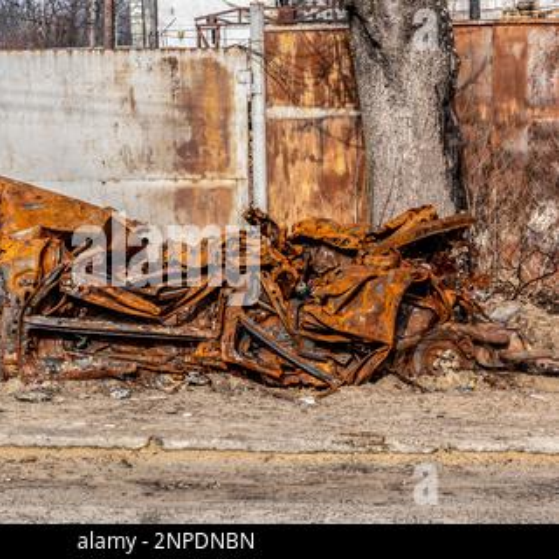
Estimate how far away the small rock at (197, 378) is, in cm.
977.7
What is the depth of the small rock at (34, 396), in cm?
953.9
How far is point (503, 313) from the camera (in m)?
10.73
